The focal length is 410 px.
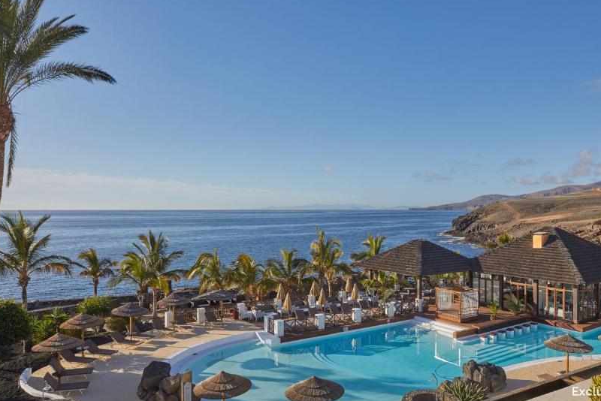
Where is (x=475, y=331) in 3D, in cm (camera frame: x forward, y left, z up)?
(1849, -809, -608)

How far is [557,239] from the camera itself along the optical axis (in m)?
20.9

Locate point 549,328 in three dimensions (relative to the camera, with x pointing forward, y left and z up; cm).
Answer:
(1915, -1209, -622)

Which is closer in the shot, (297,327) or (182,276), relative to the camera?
(297,327)

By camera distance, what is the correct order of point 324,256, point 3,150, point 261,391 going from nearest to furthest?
1. point 3,150
2. point 261,391
3. point 324,256

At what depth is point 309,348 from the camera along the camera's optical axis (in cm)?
1775

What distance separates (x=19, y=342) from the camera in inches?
667

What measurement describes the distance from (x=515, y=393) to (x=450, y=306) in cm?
1513

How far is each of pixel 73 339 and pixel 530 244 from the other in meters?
22.0

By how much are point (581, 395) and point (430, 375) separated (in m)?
9.38

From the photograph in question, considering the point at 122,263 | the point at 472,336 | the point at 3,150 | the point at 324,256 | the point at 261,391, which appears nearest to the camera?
the point at 3,150

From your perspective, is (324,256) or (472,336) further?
(324,256)

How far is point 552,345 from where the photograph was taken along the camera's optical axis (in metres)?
12.4

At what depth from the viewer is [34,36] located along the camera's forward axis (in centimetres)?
1163

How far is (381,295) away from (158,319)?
12361mm

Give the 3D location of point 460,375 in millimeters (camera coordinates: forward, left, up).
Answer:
(14001, -5638, -6140)

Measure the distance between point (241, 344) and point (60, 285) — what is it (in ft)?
123

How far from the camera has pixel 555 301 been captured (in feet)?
64.5

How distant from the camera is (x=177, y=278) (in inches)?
940

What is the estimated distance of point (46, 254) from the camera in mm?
81544

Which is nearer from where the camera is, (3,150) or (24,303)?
(3,150)

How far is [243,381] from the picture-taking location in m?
10.3

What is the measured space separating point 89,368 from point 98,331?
6.01 meters
